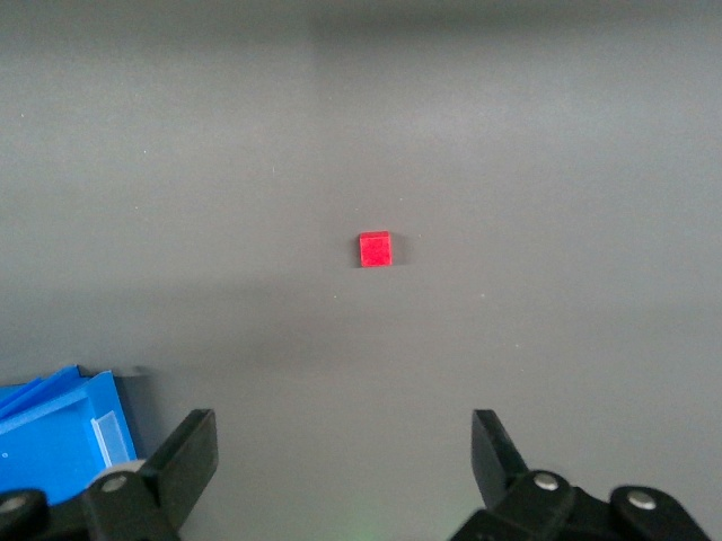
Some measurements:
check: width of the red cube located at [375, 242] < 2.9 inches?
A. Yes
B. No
A
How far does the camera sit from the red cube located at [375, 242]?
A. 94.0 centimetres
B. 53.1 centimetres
B
